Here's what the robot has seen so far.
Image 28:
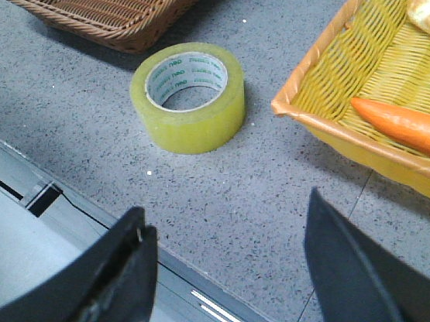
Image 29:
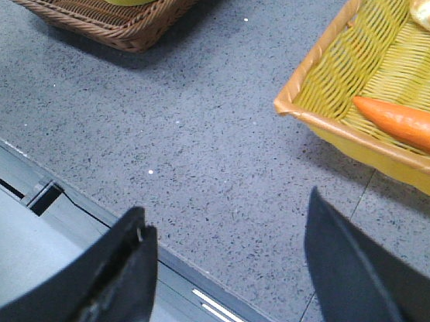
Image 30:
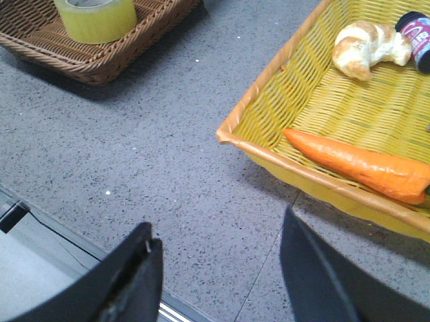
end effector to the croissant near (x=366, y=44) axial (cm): 34.2
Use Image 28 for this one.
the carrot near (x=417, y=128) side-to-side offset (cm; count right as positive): 15.4
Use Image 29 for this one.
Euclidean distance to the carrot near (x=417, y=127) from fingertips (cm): 24.9
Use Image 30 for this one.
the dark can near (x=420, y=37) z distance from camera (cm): 42.4
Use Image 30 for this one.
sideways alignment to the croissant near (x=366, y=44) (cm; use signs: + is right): 18.6
